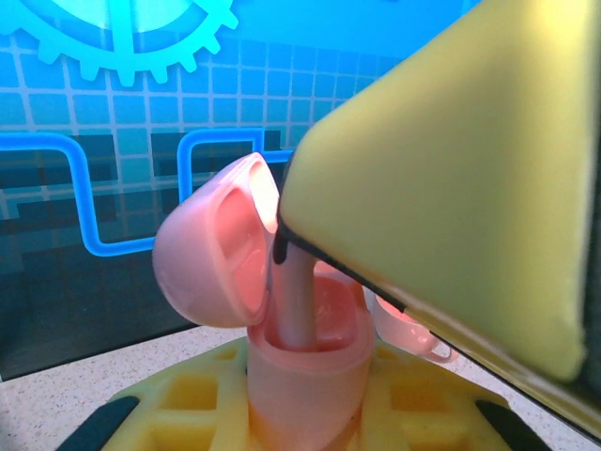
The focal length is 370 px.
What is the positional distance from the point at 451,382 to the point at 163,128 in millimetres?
438

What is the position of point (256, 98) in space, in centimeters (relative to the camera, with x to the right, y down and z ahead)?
(-5.7, -16.6, 47.9)

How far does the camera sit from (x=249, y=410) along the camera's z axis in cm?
6.3

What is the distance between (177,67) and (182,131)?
0.072 metres

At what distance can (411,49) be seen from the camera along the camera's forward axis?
0.582 meters

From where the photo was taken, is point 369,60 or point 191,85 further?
point 369,60

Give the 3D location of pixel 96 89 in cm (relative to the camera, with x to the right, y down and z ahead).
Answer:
(-21.6, -14.3, 38.3)

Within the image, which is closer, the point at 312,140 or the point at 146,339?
the point at 312,140

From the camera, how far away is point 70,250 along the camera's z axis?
0.428 metres

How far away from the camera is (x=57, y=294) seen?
43.7cm

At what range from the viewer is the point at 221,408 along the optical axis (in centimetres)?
6.1

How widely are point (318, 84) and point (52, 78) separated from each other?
32.1 centimetres

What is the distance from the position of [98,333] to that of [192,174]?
0.246m

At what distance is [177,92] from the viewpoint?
0.426 metres

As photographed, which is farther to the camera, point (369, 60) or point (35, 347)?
point (369, 60)

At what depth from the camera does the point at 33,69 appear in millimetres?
351

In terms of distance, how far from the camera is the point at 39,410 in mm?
409

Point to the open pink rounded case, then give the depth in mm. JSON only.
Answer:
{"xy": [330, 376], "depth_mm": 54}
